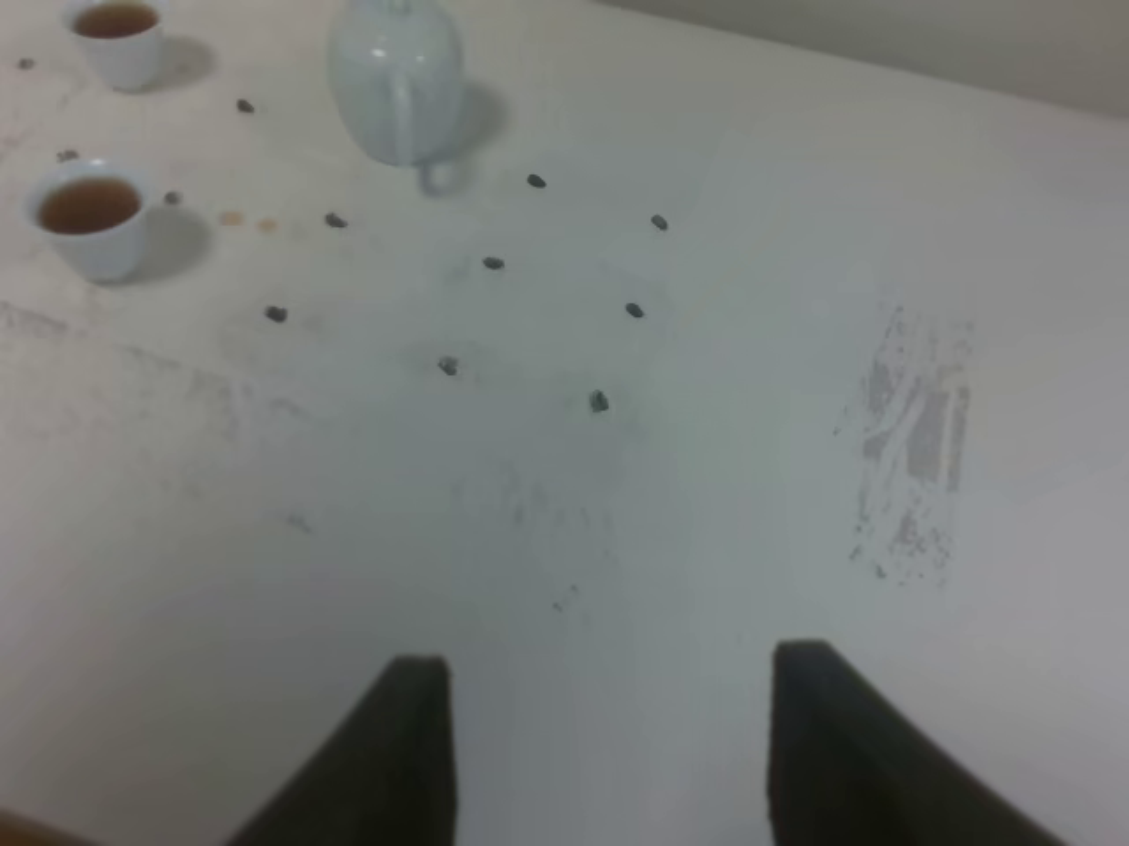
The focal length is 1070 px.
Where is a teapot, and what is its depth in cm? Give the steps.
Location: (394, 48)
Opposite edges: (330, 82), (463, 82)
Size in pixels = 463 − 330 = 133 px
Actual size ≈ 6.6 cm
Distance = focal length × actual size ÷ size in pixels = 1070 × 6.6 ÷ 133 = 53.1 cm
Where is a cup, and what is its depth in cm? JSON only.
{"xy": [108, 254], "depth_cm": 48.5}
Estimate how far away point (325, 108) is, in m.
0.608
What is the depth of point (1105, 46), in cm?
66.0
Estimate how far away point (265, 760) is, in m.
0.368
